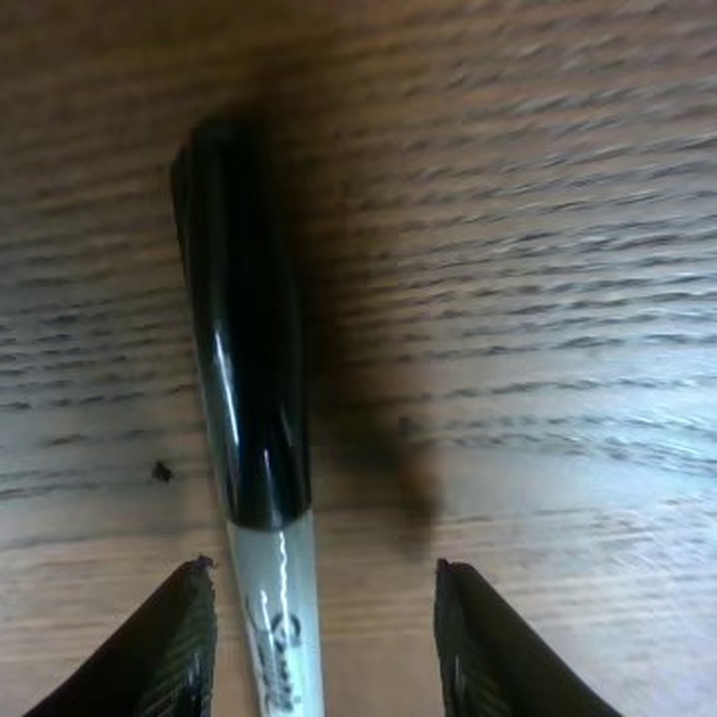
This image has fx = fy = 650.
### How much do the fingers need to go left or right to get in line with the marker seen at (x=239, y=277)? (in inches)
left: 0.4

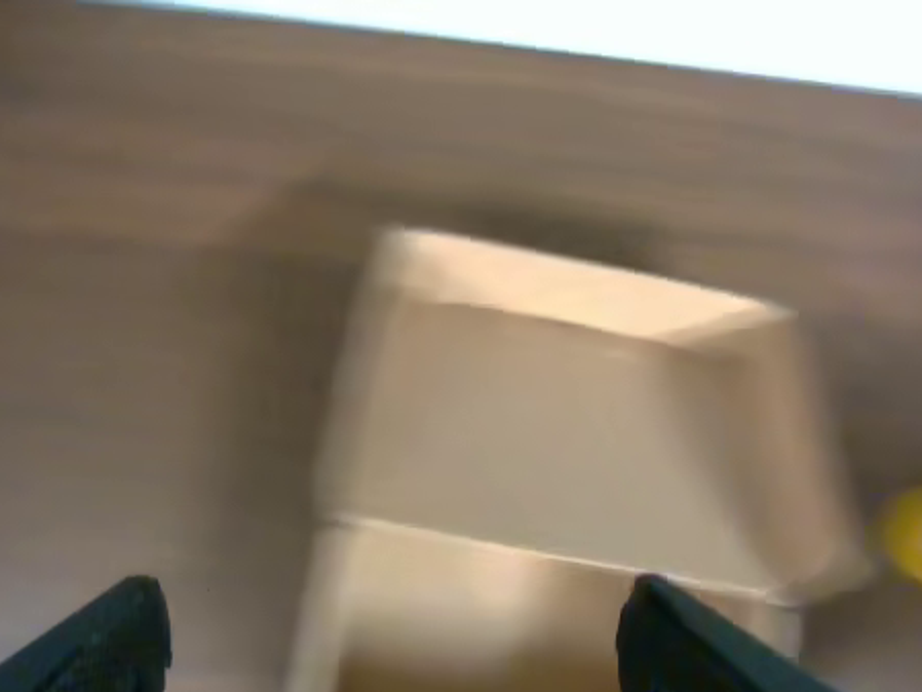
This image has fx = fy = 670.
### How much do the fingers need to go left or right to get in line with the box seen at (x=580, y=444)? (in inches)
right: 3.1

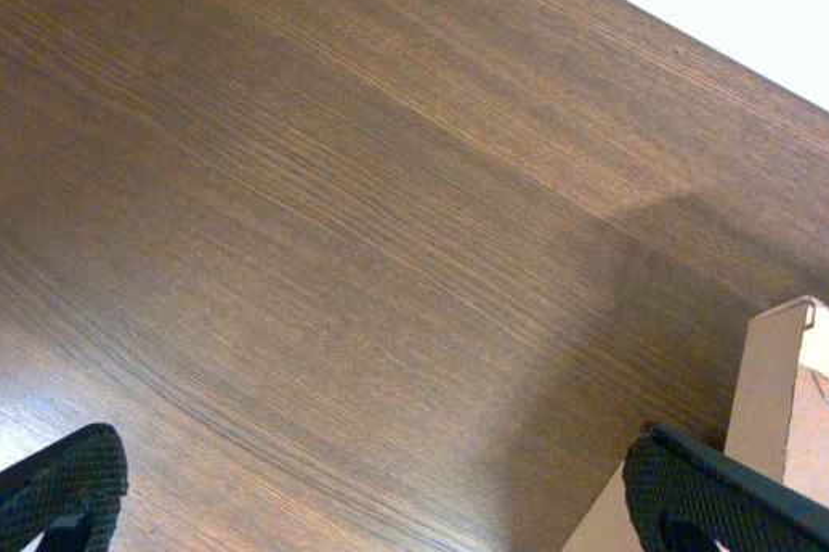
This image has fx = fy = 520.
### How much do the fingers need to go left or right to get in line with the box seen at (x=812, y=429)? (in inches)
right: 10.0

